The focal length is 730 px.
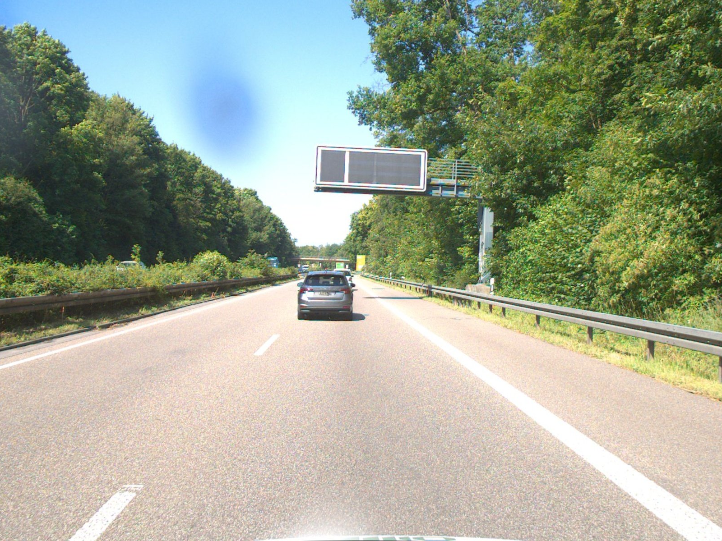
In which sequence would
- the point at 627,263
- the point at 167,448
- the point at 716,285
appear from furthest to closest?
the point at 627,263
the point at 716,285
the point at 167,448

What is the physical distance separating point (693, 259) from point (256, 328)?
33.8ft

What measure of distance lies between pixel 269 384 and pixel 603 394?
4273 millimetres

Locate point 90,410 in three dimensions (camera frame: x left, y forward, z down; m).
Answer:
(2.92, 7.85, 1.43)

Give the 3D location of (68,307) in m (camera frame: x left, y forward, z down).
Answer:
(7.57, 18.83, 0.92)

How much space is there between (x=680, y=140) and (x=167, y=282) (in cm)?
1841

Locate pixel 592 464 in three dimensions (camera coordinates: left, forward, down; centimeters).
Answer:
(-185, 582, 147)

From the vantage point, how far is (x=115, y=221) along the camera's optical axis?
75.5 metres

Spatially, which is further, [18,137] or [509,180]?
[18,137]

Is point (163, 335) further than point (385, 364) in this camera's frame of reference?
Yes

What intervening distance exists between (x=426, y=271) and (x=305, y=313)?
1349 inches

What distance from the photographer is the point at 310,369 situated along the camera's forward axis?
11082 millimetres

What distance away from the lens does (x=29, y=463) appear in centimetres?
562

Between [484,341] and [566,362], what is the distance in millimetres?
3730

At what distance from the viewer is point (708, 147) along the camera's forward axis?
15926 mm

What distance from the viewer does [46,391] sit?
8.87 m

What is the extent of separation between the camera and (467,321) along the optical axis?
22064 millimetres

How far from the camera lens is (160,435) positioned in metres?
6.63

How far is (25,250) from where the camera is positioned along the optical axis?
53.5 meters

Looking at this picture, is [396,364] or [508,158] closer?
[396,364]

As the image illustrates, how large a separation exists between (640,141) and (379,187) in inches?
739

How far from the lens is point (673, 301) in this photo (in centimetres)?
1522

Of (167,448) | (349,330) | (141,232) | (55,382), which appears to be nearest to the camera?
(167,448)
